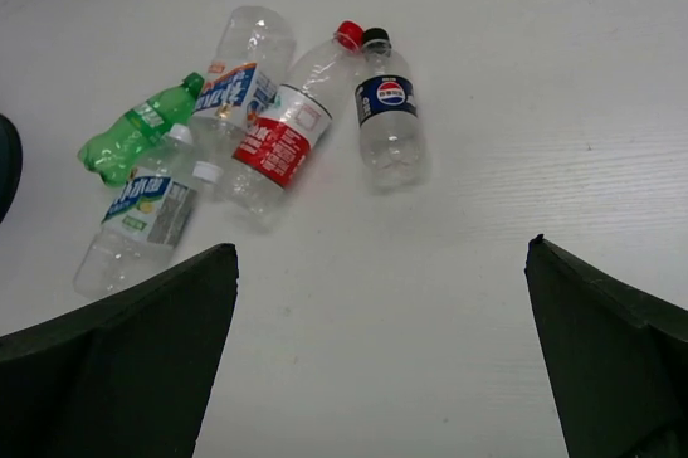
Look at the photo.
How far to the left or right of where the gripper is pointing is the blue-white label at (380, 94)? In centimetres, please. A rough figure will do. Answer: 1 centimetre left.
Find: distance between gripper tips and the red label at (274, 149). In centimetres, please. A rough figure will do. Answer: ~34 centimetres.
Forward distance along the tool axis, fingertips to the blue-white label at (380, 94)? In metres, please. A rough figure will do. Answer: ~0.27 metres.
